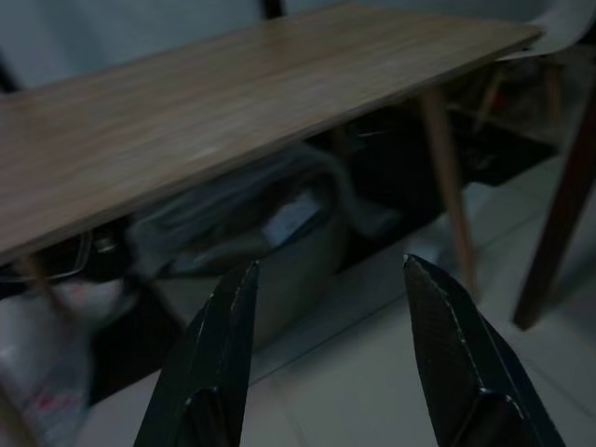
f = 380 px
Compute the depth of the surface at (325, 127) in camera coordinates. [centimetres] 46.7cm
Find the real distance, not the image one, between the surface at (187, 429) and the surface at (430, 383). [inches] 2.2in
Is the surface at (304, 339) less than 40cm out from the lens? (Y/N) N
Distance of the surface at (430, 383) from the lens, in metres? 0.088m
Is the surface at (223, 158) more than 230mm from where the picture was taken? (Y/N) Y
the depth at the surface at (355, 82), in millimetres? 522mm
